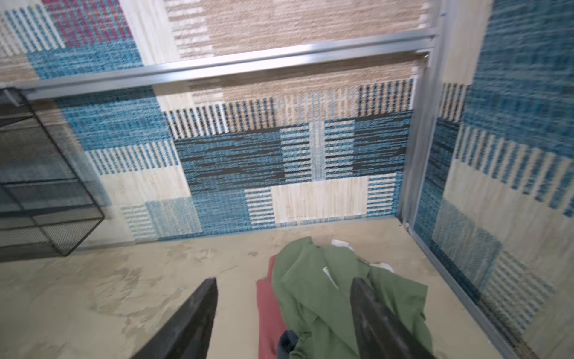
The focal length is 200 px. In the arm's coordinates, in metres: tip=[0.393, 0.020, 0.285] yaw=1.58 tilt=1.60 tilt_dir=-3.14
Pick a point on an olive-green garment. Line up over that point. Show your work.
Olive-green garment: pixel (313, 292)
Going straight down, the gripper lands: below the image
Offset right in the image ≈ 0.023 m
Offset up in the image ≈ 0.128 m
Image right, in the arm's axes = (cos(yaw), sin(yaw)) = (cos(1.58), sin(1.58)) = (-0.009, 1.000)
Image up, in the arm's axes = (-sin(yaw), cos(yaw)) = (-1.000, -0.009)
Move = offset right × image right + offset up × image up = 0.023 × (-0.009, 1.000) + 0.128 × (-1.000, -0.009) = (-0.128, 0.022) m
New position = tip + move = (0.393, 0.020) + (-0.128, 0.022) = (0.265, 0.042) m
Distance to move = √((-0.128)² + 0.022²) = 0.130 m
Lined up already (within 0.02 m)? 0.130 ≥ 0.02, so no
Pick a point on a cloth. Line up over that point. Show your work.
Cloth: pixel (268, 310)
Going straight down, the gripper lands: below the image
Offset right in the image ≈ -0.053 m
Offset up in the image ≈ 0.151 m
Image right, in the arm's axes = (cos(yaw), sin(yaw)) = (cos(1.58), sin(1.58)) = (-0.009, 1.000)
Image up, in the arm's axes = (-sin(yaw), cos(yaw)) = (-1.000, -0.009)
Move = offset right × image right + offset up × image up = -0.053 × (-0.009, 1.000) + 0.151 × (-1.000, -0.009) = (-0.151, -0.054) m
New position = tip + move = (0.393, 0.020) + (-0.151, -0.054) = (0.242, -0.034) m
Distance to move = √((-0.151)² + (-0.054)²) = 0.160 m
Lined up already (within 0.02 m)? 0.160 ≥ 0.02, so no
